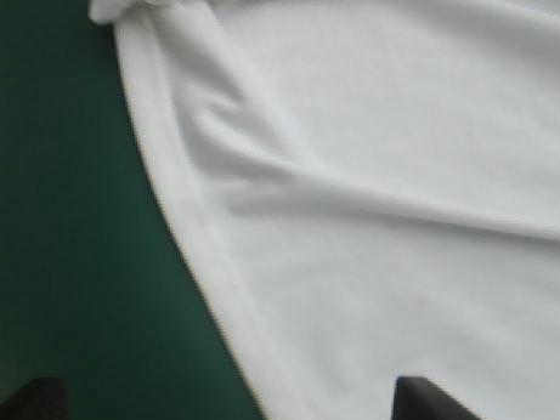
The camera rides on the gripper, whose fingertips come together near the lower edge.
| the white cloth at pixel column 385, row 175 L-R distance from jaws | 8 cm right |
